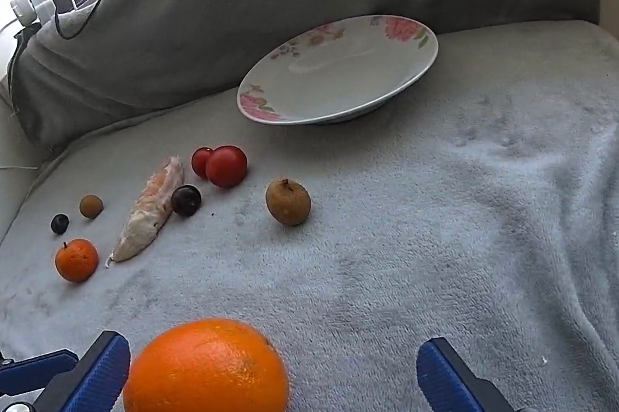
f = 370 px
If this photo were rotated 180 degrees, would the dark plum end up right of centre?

yes

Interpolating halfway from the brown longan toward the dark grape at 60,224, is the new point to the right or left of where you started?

left

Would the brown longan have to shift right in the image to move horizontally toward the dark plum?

no

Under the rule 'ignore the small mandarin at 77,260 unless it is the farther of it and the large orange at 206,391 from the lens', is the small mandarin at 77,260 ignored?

no

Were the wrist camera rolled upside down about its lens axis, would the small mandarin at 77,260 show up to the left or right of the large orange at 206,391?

right

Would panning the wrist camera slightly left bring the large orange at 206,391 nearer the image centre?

yes

